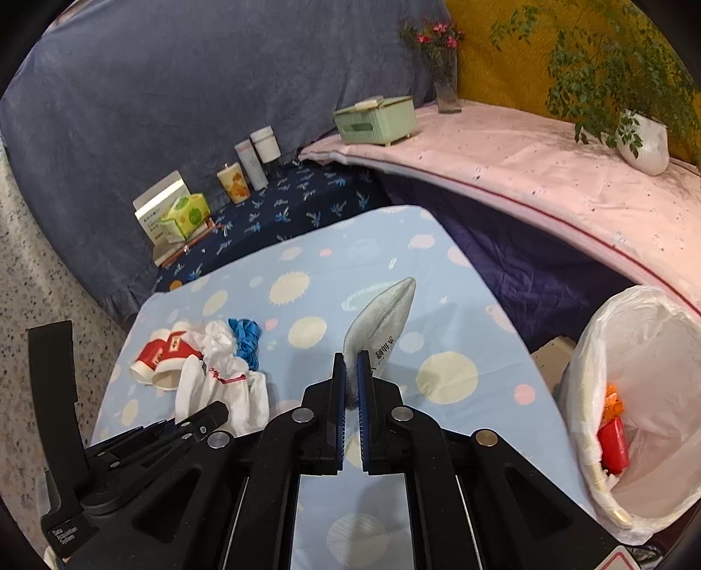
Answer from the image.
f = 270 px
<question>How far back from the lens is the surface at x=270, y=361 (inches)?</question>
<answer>About 11in.</answer>
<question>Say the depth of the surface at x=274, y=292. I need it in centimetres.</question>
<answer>About 37cm.</answer>
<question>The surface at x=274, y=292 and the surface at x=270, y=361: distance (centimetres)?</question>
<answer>About 12cm.</answer>
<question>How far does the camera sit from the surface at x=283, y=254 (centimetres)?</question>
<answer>About 44cm.</answer>
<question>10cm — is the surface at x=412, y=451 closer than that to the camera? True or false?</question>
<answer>True.</answer>
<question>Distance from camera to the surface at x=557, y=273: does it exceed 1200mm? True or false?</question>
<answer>False.</answer>
